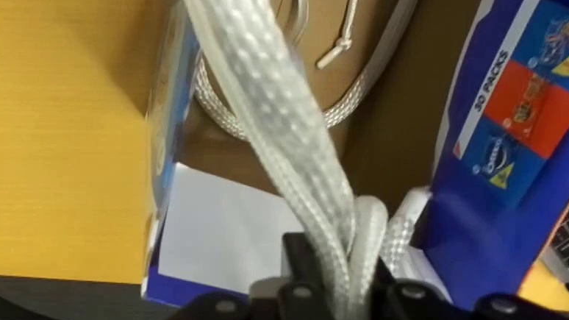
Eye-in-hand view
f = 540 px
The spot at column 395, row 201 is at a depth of 342 millimetres.
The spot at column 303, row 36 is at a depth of 411 millimetres.
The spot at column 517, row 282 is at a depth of 238 millimetres.
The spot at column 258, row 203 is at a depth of 258 millimetres.
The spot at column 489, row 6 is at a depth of 273 millimetres.
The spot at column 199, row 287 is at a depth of 210 millimetres.
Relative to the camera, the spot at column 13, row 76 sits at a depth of 381 millimetres.
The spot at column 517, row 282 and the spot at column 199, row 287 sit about 135 millimetres from each other.
